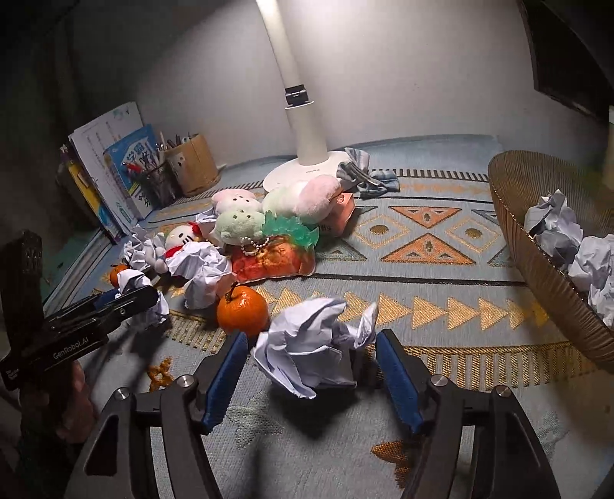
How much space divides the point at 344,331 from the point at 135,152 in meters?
0.616

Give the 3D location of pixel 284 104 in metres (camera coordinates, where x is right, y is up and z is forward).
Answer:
(-0.045, 0.307, 0.356)

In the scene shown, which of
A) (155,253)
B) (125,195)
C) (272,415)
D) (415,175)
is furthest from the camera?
(125,195)

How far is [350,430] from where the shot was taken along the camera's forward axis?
114 millimetres

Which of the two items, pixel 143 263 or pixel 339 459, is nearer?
pixel 339 459

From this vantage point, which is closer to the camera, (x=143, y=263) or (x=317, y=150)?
(x=143, y=263)

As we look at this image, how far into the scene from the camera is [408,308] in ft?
0.535

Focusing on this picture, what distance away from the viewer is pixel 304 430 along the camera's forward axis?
120mm

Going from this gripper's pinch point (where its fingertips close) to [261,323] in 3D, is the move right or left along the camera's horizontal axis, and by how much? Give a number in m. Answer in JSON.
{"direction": "left", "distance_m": 0.036}

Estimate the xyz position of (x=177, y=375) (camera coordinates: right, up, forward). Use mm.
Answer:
(-112, -89, 164)

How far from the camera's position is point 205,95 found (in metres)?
0.361

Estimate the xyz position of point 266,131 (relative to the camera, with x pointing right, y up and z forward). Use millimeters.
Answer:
(-85, 278, 406)

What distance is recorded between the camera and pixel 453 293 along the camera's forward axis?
0.159 meters

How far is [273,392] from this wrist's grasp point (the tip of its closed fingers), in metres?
0.053

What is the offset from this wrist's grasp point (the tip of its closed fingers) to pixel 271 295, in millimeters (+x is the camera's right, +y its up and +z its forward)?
(-34, 16, 75)

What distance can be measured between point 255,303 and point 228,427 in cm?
9.2

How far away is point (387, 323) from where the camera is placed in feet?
0.522

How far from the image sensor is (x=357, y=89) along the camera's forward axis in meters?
0.304

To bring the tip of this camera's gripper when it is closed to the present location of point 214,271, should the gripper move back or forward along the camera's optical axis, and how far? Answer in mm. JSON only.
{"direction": "forward", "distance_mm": 53}

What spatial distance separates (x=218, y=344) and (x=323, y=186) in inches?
6.63

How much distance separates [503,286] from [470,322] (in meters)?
0.052

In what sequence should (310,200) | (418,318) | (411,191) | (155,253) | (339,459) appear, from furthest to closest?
1. (411,191)
2. (155,253)
3. (310,200)
4. (418,318)
5. (339,459)

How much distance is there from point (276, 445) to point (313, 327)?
0.274 ft

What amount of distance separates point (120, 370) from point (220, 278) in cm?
16.7

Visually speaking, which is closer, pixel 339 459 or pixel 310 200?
pixel 339 459

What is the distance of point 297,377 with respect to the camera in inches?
4.22

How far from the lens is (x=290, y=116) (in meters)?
0.300
